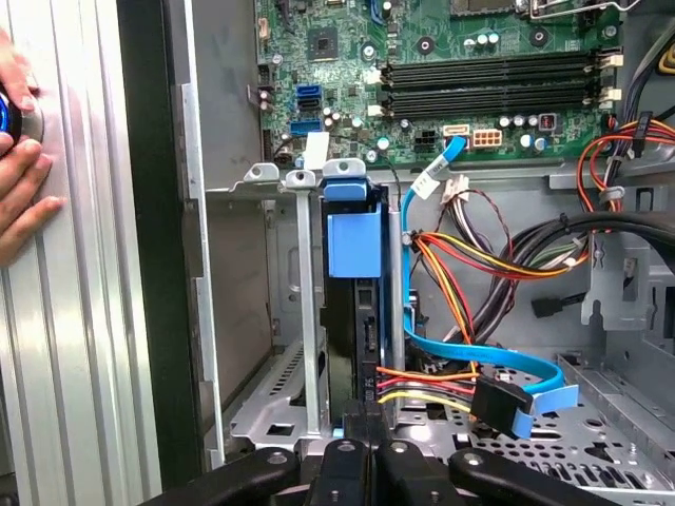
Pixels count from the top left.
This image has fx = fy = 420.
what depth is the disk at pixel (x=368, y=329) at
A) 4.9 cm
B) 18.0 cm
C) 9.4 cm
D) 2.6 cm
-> B
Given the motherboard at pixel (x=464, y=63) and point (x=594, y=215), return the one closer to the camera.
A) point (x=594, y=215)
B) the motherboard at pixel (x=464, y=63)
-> A
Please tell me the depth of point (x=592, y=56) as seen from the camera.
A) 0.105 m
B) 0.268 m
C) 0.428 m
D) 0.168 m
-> B
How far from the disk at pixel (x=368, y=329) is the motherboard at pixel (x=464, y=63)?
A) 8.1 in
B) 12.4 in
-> A
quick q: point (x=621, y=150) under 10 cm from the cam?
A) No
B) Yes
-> A
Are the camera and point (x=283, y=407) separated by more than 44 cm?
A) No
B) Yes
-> A
